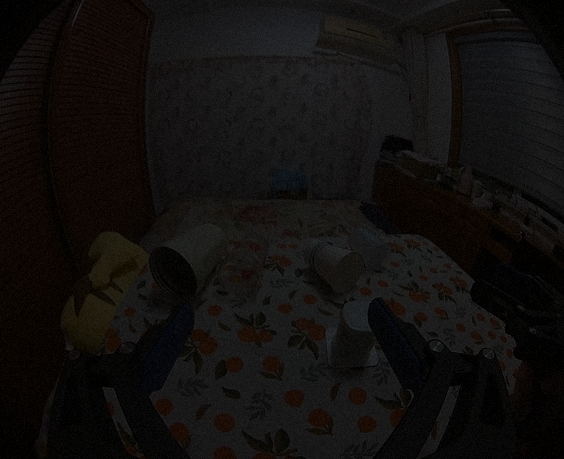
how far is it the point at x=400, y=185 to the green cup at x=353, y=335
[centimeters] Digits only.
202.9
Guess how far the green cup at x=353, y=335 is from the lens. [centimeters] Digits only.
19.8
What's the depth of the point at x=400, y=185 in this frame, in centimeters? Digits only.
180.7
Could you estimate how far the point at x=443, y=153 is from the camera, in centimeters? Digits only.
157.4
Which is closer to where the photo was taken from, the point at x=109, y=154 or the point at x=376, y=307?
point at x=376, y=307
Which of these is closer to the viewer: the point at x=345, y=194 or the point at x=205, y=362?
point at x=205, y=362
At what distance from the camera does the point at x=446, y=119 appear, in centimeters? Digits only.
139.4
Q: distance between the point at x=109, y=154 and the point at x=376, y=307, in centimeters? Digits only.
113.8
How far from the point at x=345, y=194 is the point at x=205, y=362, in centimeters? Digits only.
233.8
